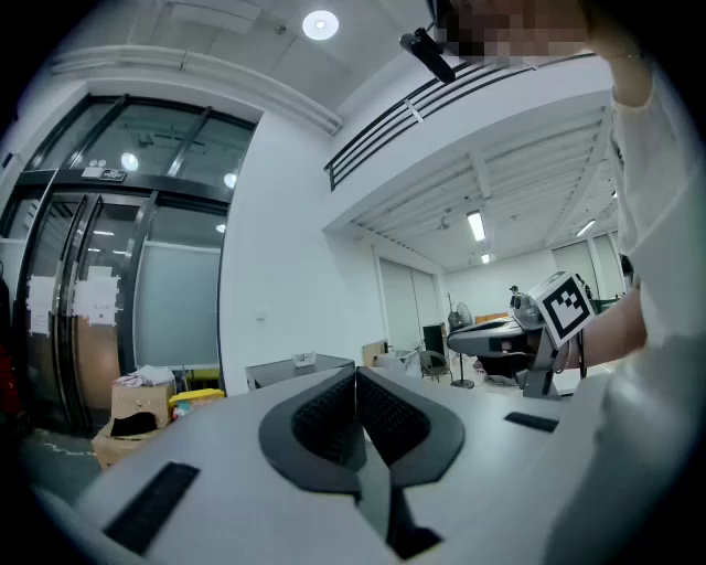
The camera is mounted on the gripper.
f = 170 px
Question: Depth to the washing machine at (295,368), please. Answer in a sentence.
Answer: I'd estimate 0.97 m.

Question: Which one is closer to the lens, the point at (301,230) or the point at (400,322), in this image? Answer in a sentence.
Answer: The point at (301,230) is nearer.

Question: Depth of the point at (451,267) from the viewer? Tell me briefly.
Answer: Depth: 5.25 m.

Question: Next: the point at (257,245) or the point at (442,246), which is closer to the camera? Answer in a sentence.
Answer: The point at (257,245) is closer to the camera.

